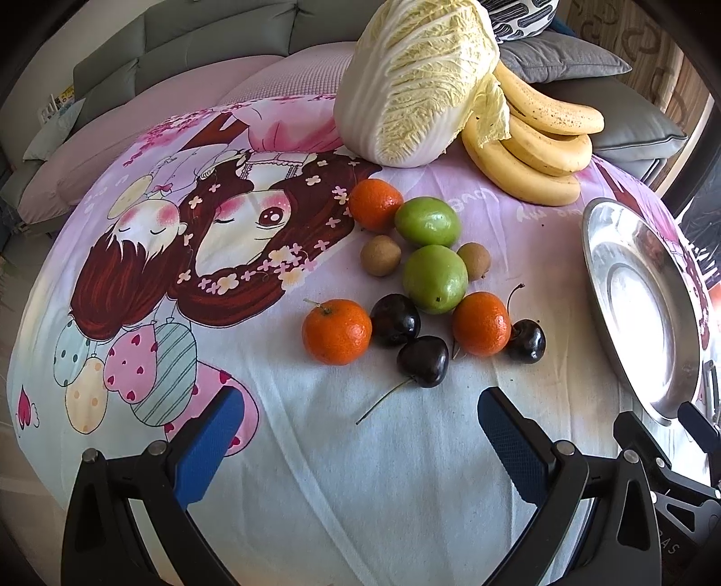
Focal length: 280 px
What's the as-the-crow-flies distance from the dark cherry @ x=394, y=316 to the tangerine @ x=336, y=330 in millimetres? 34 mm
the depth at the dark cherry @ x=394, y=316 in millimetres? 150 mm
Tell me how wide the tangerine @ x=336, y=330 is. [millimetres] 36 mm
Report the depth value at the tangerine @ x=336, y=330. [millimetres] 136 mm
